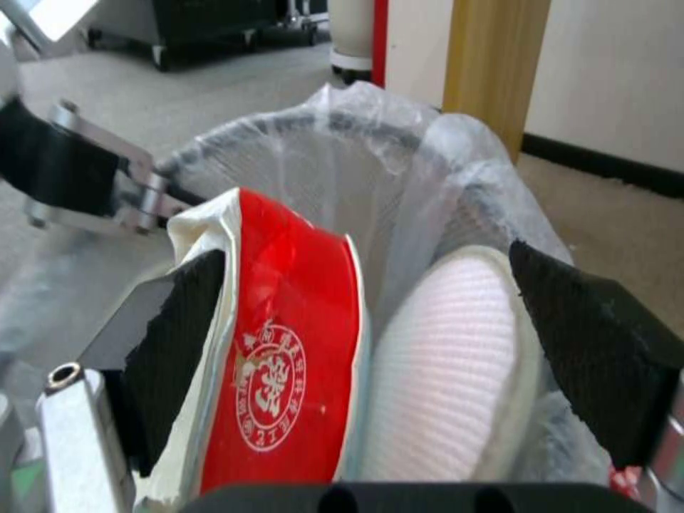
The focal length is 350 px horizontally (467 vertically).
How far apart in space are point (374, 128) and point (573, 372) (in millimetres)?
154

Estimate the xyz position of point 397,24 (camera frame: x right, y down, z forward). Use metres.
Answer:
(0.195, -0.609, 1.212)

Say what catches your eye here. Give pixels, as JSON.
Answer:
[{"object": "white textured slipper", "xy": [449, 370]}, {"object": "flattened red-and-white paper carton", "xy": [286, 363]}]

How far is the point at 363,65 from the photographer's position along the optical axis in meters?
1.619

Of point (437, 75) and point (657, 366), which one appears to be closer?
point (657, 366)

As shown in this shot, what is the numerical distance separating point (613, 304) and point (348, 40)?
1.702 meters

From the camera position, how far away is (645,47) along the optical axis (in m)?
0.807

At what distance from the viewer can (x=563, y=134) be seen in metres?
0.971

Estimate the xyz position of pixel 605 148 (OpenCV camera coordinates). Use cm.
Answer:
(70.9, -21.3, 91.6)

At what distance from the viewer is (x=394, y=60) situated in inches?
49.84

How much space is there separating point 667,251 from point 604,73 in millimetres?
400

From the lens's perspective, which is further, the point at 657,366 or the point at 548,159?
the point at 548,159

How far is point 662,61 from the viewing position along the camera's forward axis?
0.795m

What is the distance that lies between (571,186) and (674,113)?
24.3 centimetres

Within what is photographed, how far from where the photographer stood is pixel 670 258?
65.5 centimetres

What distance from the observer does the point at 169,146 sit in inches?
46.93

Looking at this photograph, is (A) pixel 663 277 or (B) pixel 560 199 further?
(B) pixel 560 199

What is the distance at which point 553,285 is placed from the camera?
10.1cm
